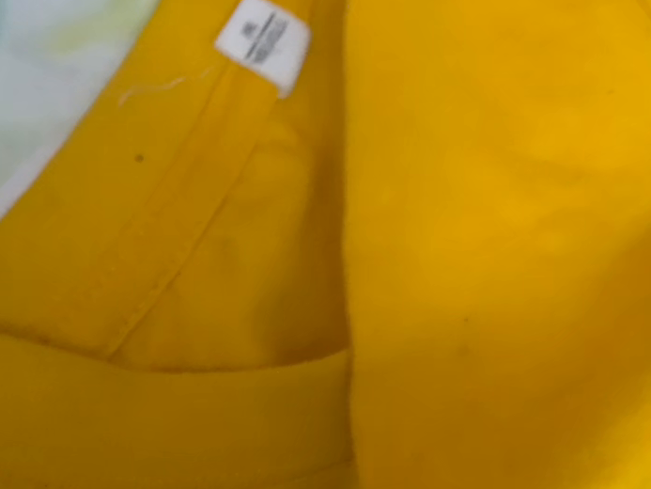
Operator: camera to the point at (x=147, y=240) distance pls
Roughly is fine. Reply in plain English.
Robot: That's 12 cm.
Operator: Looking at this photo, what's the depth of the point at (x=458, y=87)? Roughly is fine. Reply in plain English.
Robot: Close to 14 cm.
Operator: Could you work out the distance between the point at (x=405, y=209) and the point at (x=136, y=54)? Roughly is fine. Reply in plain English.
Robot: ~6 cm
Operator: depth from camera for the point at (x=277, y=285)
Roughly is fine. Reply in plain English.
Robot: Roughly 13 cm from the viewpoint.
